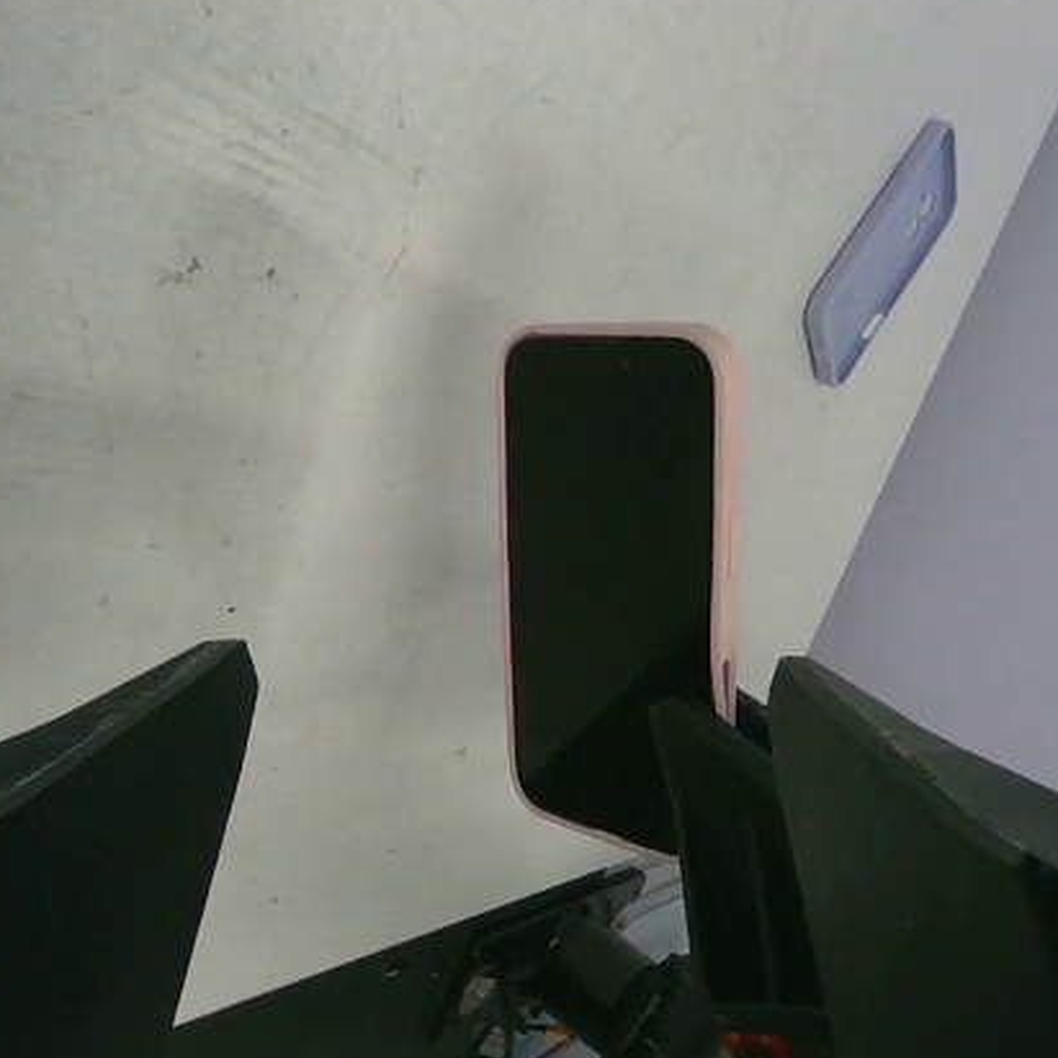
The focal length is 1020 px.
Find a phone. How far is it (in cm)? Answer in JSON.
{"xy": [616, 413], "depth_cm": 25.2}
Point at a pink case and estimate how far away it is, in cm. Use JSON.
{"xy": [719, 657], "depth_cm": 25.5}
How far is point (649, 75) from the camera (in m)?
0.360
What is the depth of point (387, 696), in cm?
39.4
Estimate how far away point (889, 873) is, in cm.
9.8
